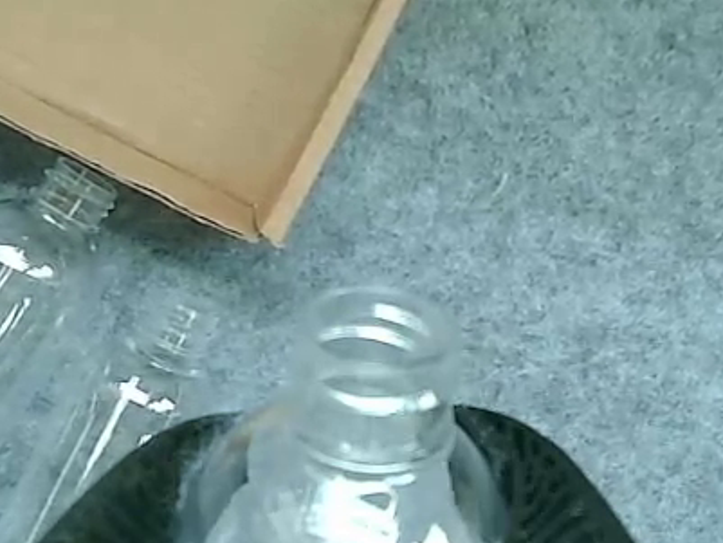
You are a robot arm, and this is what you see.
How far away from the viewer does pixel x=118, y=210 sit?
Depth: 24.0 centimeters.
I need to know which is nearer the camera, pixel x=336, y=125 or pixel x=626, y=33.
Pixel x=336, y=125 is the nearer one.
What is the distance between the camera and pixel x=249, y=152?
I'd estimate 23.6 centimeters.
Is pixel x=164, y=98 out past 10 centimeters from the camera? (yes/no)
Yes
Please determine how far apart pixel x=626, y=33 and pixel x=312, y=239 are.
Close to 10.9 centimeters.
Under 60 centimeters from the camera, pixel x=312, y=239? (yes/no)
Yes
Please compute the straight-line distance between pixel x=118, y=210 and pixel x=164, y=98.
roughly 3.5 centimeters
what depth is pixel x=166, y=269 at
About 24.3 centimeters from the camera.
